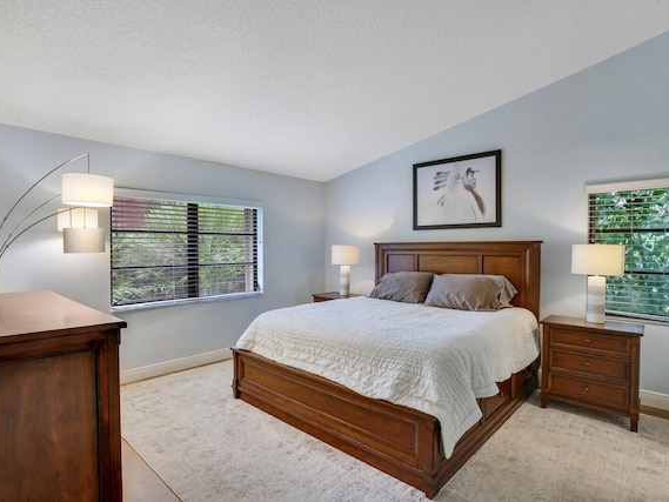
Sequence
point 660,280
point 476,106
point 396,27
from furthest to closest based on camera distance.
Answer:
point 476,106, point 660,280, point 396,27

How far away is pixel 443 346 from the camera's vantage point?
2127 millimetres

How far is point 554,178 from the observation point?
3.43 metres

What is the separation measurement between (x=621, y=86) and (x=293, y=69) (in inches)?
109

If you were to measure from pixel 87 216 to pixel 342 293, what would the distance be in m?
2.82

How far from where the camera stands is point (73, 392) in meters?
1.03

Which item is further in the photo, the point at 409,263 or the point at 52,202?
the point at 409,263

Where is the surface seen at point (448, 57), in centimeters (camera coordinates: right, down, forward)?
(88, -150, 281)

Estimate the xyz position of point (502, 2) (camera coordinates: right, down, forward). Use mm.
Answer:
(1082, -1592, 2329)

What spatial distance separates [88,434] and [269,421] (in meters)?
1.92

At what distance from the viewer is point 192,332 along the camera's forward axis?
4.10 meters

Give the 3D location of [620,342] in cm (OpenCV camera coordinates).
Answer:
(213, 68, 268)

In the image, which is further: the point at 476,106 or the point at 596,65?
the point at 476,106

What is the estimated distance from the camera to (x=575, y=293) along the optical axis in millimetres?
3316

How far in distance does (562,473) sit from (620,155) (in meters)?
2.58

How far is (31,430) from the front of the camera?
98 cm

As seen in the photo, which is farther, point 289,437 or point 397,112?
point 397,112

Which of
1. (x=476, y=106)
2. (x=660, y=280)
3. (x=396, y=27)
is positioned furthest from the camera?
(x=476, y=106)

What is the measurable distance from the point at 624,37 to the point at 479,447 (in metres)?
3.31

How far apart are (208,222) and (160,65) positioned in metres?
2.03

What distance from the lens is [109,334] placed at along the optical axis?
1062 millimetres

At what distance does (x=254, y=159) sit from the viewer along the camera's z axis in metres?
4.35

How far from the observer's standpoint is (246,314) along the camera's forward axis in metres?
4.60
